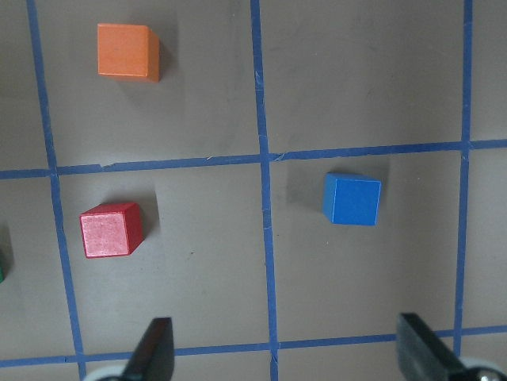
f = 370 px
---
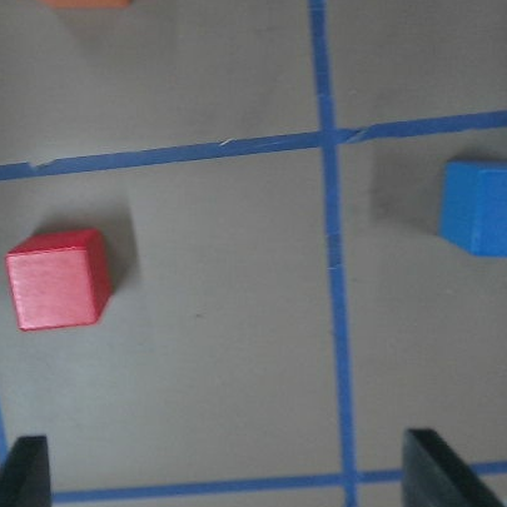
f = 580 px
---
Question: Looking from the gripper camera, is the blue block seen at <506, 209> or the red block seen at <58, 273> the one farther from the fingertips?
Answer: blue block

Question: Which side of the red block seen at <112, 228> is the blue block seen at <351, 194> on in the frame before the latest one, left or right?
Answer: right

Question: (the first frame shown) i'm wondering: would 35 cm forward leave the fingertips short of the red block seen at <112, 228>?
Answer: No.

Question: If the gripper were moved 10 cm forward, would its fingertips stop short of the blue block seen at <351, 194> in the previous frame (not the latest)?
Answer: Yes.

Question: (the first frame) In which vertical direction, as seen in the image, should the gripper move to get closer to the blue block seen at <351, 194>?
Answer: up

